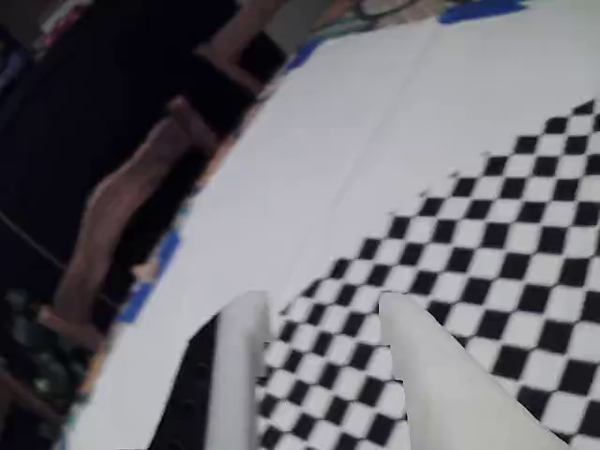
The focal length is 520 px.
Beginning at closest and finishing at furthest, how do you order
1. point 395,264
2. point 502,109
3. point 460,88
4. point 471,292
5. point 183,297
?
1. point 471,292
2. point 395,264
3. point 502,109
4. point 460,88
5. point 183,297

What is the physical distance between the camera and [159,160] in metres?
0.68

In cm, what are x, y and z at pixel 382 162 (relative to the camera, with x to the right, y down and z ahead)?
(3.6, -4.8, 41.6)

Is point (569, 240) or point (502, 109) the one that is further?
point (502, 109)

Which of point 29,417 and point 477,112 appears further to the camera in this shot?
point 29,417

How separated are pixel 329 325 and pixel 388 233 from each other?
76 millimetres

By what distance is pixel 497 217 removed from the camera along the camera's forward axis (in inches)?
12.12

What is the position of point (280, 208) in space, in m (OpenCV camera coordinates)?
(-0.051, -0.012, 0.469)

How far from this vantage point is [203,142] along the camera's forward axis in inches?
28.20

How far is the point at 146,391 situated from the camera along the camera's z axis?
0.43m

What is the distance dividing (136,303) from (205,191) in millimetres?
159

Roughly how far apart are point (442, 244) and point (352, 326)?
0.258 feet

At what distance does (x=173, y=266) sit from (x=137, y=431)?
0.20 m

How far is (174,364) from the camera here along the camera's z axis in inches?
16.66

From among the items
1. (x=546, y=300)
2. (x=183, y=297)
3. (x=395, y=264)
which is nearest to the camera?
(x=546, y=300)

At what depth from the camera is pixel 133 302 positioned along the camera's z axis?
55.0 cm

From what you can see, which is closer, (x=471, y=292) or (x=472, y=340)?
(x=472, y=340)

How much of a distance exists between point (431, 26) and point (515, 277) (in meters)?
0.35

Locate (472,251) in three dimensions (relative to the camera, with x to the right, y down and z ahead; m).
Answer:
(0.082, 0.018, 0.304)

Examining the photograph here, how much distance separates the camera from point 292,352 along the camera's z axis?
13.70 inches

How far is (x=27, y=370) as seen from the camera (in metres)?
0.82

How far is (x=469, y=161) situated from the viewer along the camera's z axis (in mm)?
354

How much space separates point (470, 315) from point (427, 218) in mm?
89
